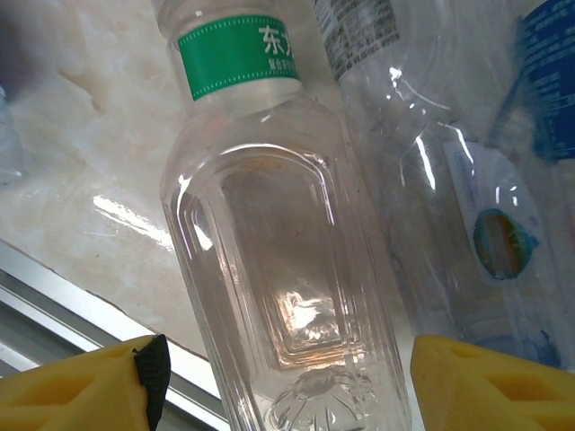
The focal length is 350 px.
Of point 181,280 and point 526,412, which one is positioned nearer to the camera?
point 526,412

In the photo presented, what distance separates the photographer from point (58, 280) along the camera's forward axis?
16.7cm

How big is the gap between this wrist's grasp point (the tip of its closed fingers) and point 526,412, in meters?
0.05

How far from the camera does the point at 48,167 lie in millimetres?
160

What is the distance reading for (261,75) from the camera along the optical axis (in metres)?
0.10

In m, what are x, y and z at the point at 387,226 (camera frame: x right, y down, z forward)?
(0.042, 0.003, 0.149)

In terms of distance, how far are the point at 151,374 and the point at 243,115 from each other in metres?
0.07

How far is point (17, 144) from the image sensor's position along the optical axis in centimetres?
15.2

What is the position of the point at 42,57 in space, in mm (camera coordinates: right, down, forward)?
(-108, -71, 154)

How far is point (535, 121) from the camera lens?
4.46 inches

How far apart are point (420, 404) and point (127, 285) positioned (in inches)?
5.22

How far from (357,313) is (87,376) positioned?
0.10 metres

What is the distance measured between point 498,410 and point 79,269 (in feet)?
0.56

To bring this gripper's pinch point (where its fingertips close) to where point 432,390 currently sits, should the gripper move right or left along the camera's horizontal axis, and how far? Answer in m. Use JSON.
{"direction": "right", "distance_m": 0.033}

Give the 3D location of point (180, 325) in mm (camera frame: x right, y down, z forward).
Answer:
(-50, 49, 163)

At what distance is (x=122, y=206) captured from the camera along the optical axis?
15.9cm

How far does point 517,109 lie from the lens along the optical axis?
12.1 centimetres

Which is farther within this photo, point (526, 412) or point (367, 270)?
point (367, 270)

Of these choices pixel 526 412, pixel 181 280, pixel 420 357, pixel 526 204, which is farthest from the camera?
pixel 181 280

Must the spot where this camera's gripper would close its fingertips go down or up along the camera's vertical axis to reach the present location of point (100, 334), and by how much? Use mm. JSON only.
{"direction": "down", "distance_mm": 20}

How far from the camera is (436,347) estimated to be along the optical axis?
0.264 feet

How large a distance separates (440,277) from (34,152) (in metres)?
0.19

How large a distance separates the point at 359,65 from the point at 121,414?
106 millimetres

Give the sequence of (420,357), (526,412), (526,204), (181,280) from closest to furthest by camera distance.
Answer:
(526,412)
(420,357)
(526,204)
(181,280)

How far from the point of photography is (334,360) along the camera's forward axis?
14.5 centimetres

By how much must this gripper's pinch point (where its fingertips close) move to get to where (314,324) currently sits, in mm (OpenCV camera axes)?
(10, 8, 53)

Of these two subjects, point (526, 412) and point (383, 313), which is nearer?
point (526, 412)
